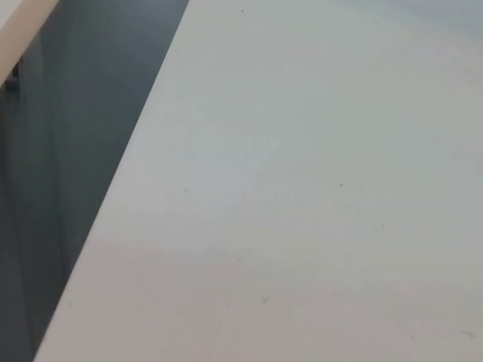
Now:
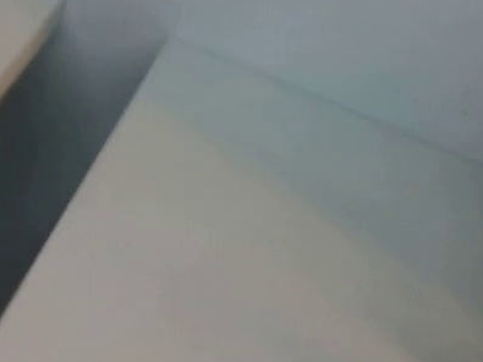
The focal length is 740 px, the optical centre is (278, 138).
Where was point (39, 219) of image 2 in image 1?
hidden
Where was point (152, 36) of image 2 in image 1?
out of view
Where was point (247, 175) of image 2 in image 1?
[355, 6]
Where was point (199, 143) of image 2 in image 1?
out of view
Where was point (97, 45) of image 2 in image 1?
out of view
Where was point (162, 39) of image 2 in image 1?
out of view
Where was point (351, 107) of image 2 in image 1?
out of view
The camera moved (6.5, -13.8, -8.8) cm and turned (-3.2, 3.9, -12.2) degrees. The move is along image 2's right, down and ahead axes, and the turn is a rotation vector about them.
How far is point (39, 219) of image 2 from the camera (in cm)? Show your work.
Same point in image 1: hidden, so can't triangulate
Depth by eye ≈ 89.8 cm
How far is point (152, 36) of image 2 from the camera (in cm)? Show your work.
Same point in image 1: out of view, so can't triangulate
Depth by eye ≈ 68.8 cm
